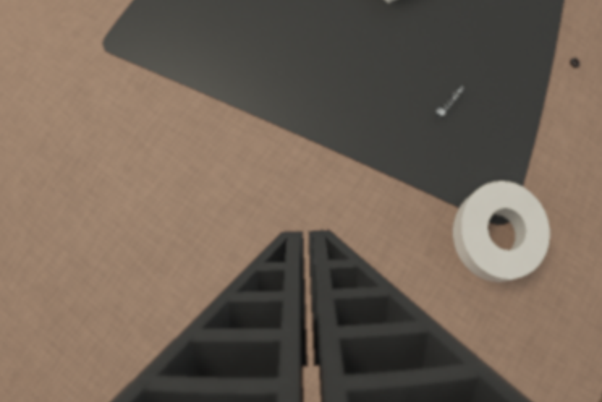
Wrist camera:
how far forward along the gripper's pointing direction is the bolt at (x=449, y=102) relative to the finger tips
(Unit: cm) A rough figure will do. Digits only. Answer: 26
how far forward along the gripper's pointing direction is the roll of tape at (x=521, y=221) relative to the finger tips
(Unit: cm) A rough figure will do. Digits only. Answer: 18
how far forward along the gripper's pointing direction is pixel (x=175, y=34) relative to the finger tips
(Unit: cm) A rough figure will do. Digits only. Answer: 31
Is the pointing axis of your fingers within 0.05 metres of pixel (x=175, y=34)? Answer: no
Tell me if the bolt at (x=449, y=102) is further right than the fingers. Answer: yes
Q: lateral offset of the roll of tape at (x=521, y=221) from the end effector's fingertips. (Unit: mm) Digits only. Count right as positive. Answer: +163
